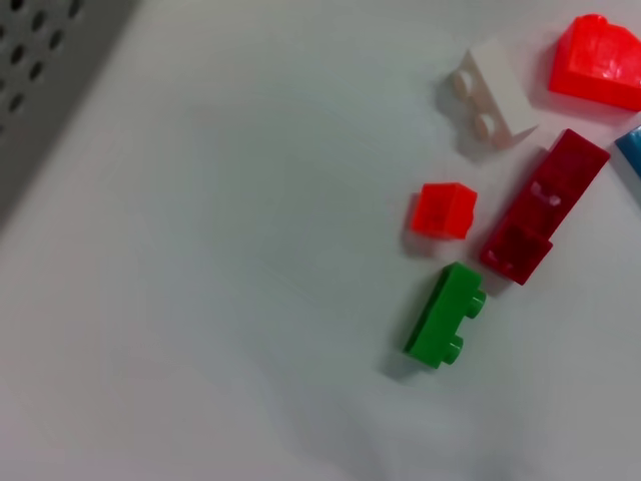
- Camera-to-point at column 381, row 340 range (millimetres)? Number only.
= 195
- Looking at this photo, what's the depth of the point at column 249, row 184 (millimetres)? Number only.
= 202
- How far is the point at column 383, row 332 located from the point at column 381, row 340 (millimetres)? Number only.
= 3
- Is the point at column 636, row 133 more distant from the camera than 340 mm?
= no
- Is the point at column 324, row 80 at less than 350 mm from the camera?
= yes
- How far away does the point at column 120, row 61 sit from the point where this was shot (millimetres)? Number only.
= 208
- So how far away from us is the point at column 130, row 71 in this picture (millimetres)? Number only.
= 207
